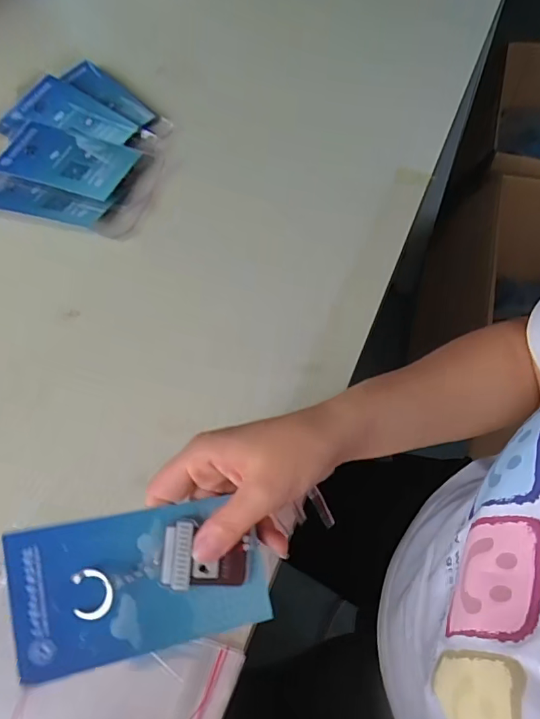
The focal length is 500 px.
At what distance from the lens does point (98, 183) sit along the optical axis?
1.871 ft

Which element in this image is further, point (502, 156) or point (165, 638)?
point (502, 156)

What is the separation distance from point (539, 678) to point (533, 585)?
0.143 ft

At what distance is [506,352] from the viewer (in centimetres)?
36.8

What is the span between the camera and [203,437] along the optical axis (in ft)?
0.980

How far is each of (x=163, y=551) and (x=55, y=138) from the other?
1.638 ft

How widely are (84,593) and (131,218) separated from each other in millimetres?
390

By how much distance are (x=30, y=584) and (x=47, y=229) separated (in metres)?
0.372

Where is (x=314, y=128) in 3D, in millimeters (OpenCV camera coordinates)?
(124, -553, 1352)

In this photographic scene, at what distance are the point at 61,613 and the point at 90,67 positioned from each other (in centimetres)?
64.6

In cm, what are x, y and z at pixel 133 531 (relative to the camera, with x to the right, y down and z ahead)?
(-7.8, 10.2, 28.3)

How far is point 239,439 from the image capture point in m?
0.288

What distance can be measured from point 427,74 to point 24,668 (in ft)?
4.217

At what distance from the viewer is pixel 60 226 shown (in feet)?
1.752

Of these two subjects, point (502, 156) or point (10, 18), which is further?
point (502, 156)

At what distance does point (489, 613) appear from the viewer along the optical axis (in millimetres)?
215

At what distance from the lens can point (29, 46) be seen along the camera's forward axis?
2.820 ft

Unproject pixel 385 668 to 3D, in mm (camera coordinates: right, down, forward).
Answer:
(100, 274, 387)

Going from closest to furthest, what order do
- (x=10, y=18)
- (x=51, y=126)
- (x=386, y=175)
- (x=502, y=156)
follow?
1. (x=51, y=126)
2. (x=10, y=18)
3. (x=502, y=156)
4. (x=386, y=175)

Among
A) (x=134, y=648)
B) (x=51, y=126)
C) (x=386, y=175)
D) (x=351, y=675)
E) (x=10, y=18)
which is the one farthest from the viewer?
(x=386, y=175)

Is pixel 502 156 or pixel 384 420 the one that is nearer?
pixel 384 420

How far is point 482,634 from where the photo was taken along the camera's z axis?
0.210m

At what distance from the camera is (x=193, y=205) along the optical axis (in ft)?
1.866
